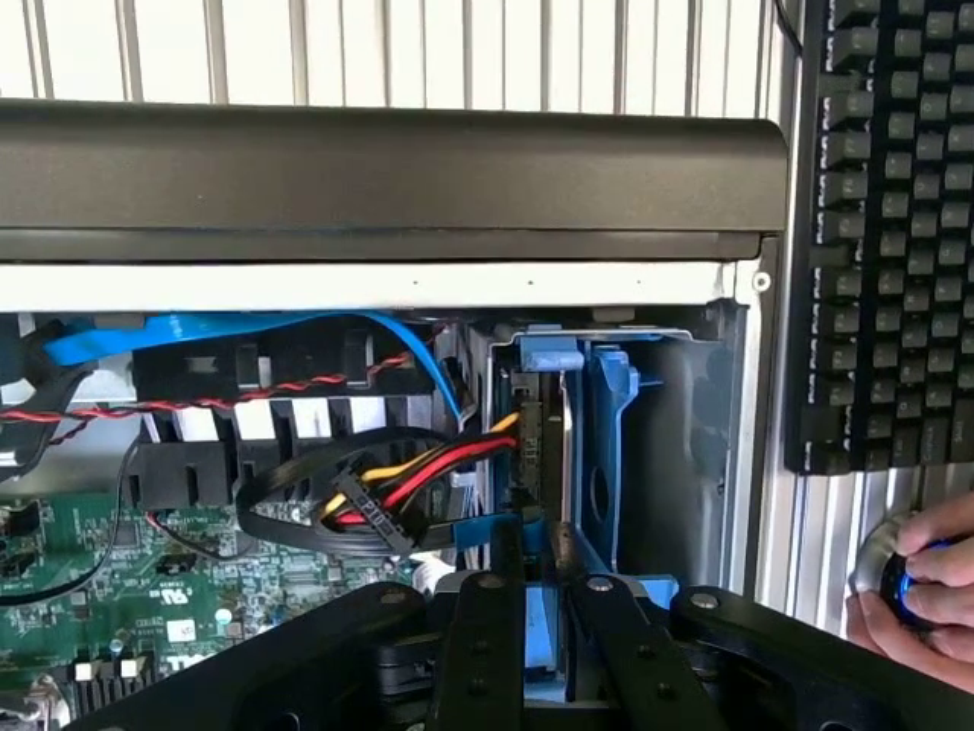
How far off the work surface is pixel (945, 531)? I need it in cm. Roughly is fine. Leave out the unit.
5
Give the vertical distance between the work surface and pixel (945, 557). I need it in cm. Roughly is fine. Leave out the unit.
6
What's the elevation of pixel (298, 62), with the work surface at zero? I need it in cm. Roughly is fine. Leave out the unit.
0
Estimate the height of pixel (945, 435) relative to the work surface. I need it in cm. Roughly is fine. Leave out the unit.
3
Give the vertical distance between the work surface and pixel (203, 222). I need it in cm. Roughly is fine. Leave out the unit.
18
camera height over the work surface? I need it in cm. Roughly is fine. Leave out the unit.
32
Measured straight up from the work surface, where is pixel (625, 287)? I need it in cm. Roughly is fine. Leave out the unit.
17
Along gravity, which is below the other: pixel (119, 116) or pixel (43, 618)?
pixel (43, 618)
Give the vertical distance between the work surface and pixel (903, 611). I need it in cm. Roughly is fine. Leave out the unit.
3
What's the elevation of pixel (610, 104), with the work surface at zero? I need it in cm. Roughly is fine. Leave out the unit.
0
